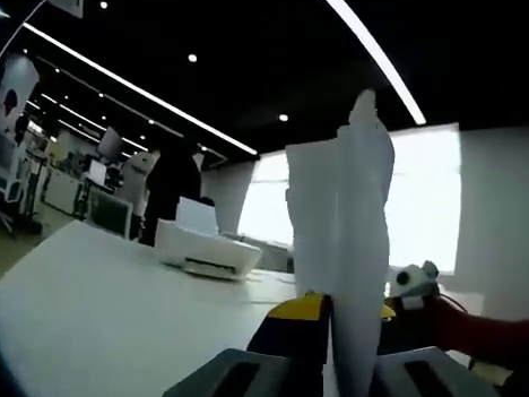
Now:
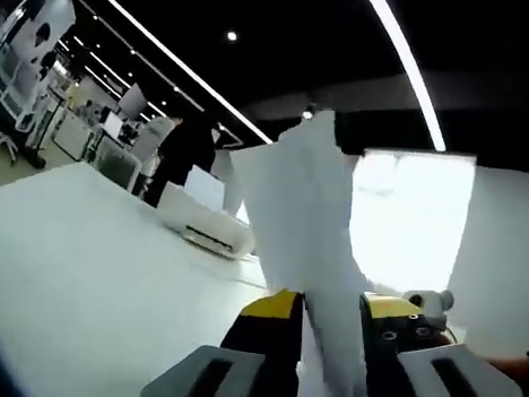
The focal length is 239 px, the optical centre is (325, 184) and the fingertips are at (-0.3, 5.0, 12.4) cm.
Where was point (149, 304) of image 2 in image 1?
[159, 346]
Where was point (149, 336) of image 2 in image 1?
[163, 375]
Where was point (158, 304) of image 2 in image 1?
[168, 344]
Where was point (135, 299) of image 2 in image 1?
[145, 344]
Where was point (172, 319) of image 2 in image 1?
[182, 355]
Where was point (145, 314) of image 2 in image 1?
[156, 357]
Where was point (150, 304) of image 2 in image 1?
[160, 346]
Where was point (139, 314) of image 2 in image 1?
[151, 358]
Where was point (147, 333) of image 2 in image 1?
[161, 373]
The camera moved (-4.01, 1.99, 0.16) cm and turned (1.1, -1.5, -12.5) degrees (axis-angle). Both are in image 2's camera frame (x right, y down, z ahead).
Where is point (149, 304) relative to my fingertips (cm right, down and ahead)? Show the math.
Match in image 1: (159, 346)
Lens distortion: too large to triangulate
Depth ≈ 20.7 cm
Right of the camera ≈ -21.8 cm
Down from the camera ≈ 14.9 cm
From the fingertips = (right, down, depth) - fingertips = (-21.8, 14.9, 20.7) - (-0.3, 5.0, 12.4) = (-21.5, 9.9, 8.3) cm
Between the fingers? no
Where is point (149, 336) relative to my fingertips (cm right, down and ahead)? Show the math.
Match in image 1: (163, 375)
Lens distortion: too large to triangulate
Depth ≈ 15.1 cm
Right of the camera ≈ -17.5 cm
Down from the camera ≈ 15.1 cm
From the fingertips = (right, down, depth) - fingertips = (-17.5, 15.1, 15.1) - (-0.3, 5.0, 12.4) = (-17.2, 10.1, 2.7) cm
Between the fingers? no
